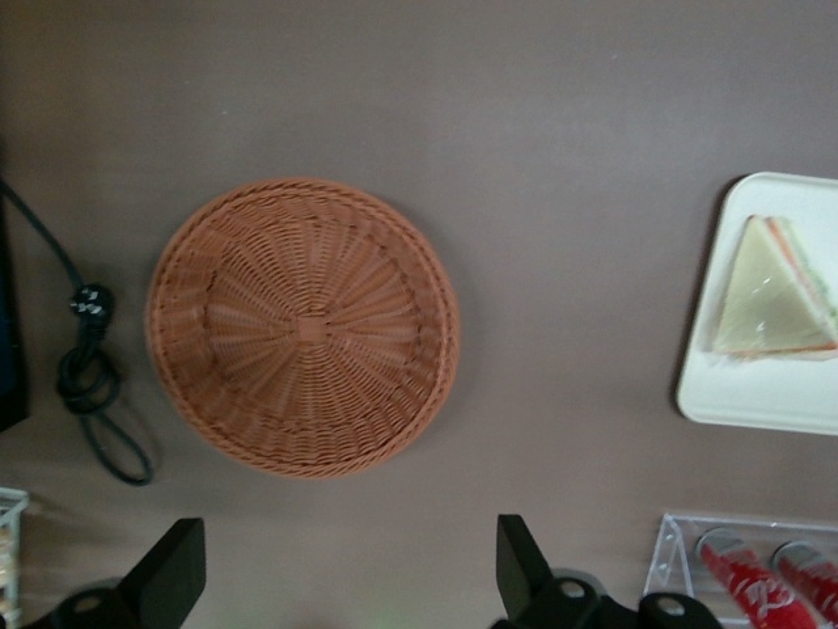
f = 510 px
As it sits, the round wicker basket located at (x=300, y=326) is 0.05 meters tall.
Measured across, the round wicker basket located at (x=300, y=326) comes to 0.29 meters.
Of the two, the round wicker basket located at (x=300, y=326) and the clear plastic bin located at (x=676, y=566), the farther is the clear plastic bin.
